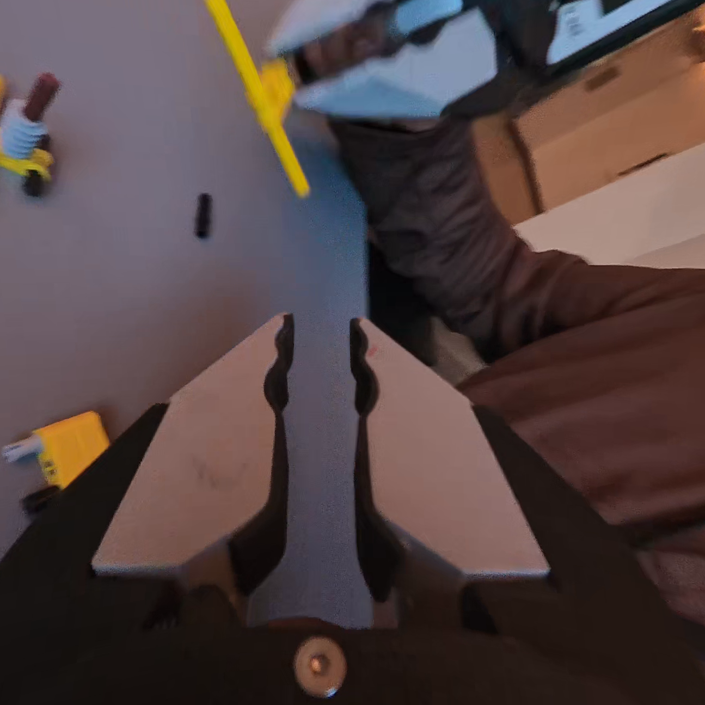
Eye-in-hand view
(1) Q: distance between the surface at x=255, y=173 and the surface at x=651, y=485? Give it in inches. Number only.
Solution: 11.3
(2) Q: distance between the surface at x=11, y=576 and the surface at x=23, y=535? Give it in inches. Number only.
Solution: 0.3
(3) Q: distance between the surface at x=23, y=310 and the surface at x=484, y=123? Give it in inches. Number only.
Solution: 219.6
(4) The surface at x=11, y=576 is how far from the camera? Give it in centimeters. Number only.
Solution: 5.9
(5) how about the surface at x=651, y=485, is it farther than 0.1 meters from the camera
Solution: yep
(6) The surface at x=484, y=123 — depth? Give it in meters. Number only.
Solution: 4.900
